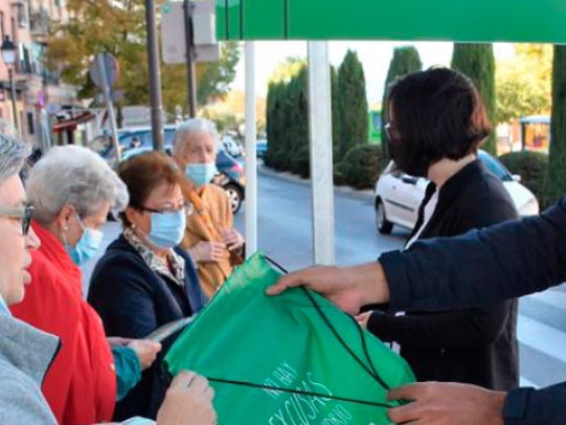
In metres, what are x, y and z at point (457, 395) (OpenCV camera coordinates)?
(0.35, 0.37, 1.55)

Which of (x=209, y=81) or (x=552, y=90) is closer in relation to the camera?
(x=552, y=90)

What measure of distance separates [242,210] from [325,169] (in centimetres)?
1627

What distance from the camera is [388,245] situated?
42.3 feet

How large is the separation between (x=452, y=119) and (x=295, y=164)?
30375mm

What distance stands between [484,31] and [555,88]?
14.7 metres

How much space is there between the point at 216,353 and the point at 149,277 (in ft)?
6.12

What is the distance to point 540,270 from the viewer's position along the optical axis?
6.08 feet

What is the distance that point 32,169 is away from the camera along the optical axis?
3437 millimetres

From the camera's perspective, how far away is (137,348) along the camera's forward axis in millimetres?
3012

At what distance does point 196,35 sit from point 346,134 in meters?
15.6

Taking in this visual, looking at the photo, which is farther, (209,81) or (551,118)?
(209,81)

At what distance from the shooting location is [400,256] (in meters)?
1.81

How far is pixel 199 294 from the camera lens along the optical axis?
3877mm

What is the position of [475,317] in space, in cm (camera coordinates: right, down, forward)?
(56, 30, 224)

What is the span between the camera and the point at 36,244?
1.98 meters

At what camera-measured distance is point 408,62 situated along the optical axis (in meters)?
21.5

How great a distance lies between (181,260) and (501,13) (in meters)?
2.10

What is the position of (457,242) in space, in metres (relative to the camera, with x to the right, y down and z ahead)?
(0.42, 0.07, 1.85)

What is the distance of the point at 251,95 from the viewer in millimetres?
2076

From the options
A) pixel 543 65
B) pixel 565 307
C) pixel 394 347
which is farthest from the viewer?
pixel 543 65

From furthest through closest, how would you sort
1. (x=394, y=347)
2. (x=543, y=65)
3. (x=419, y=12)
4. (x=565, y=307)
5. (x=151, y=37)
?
(x=543, y=65)
(x=151, y=37)
(x=565, y=307)
(x=394, y=347)
(x=419, y=12)

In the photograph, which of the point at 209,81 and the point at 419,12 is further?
the point at 209,81
